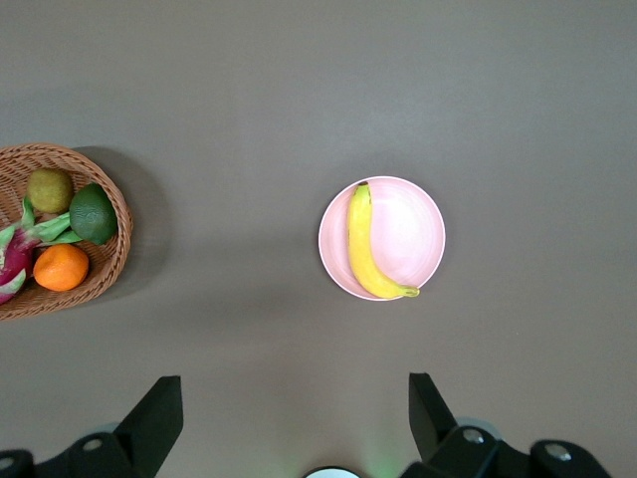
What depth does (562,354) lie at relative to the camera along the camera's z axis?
0.656 metres

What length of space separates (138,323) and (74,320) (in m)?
0.113

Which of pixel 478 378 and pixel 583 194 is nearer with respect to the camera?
pixel 583 194

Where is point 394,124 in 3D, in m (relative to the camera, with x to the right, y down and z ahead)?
(0.114, -0.179, 0.595)

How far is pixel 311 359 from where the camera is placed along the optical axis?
66.4 centimetres

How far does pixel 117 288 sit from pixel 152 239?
107 millimetres

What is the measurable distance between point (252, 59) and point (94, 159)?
0.976 feet

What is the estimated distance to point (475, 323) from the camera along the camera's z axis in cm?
64.8

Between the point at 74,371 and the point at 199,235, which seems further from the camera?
the point at 74,371

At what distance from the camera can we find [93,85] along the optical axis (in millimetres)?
590

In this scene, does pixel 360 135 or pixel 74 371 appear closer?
pixel 360 135

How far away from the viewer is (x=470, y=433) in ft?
0.341

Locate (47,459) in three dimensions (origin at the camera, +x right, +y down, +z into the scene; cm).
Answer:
(-50.4, 40.3, 70.4)

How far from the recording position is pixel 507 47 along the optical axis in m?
0.573

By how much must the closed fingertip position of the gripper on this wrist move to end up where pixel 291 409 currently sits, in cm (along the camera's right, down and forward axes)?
(-4.2, 24.1, 51.7)

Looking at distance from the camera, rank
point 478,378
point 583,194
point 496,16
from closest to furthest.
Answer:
point 496,16 < point 583,194 < point 478,378

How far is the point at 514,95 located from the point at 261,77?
1.272 feet

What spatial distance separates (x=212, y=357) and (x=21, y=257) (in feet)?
1.078

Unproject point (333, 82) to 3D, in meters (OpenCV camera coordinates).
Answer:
(0.020, -0.241, 0.585)

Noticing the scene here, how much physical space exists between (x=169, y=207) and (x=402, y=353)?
458 millimetres

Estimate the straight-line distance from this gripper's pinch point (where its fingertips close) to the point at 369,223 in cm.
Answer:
44.7

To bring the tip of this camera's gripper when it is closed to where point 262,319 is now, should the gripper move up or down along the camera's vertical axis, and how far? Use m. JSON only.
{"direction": "down", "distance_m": 0.073}

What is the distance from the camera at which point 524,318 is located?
2.118 feet

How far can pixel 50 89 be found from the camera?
1.939 ft

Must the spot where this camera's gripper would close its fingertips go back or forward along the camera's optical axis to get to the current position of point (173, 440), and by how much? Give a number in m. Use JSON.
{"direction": "back", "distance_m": 0.026}

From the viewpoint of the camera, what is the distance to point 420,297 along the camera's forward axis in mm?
642

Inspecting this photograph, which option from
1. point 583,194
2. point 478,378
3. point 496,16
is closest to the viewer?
point 496,16
